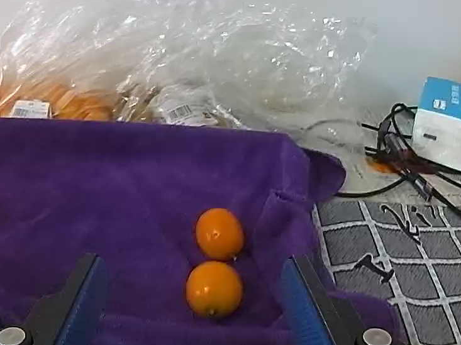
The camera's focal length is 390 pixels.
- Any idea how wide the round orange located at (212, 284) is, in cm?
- 3.2 cm
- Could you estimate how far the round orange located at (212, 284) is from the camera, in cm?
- 21.1 cm
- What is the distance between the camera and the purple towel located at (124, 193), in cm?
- 31.9 cm
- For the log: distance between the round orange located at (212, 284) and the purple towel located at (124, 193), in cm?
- 13.4 cm
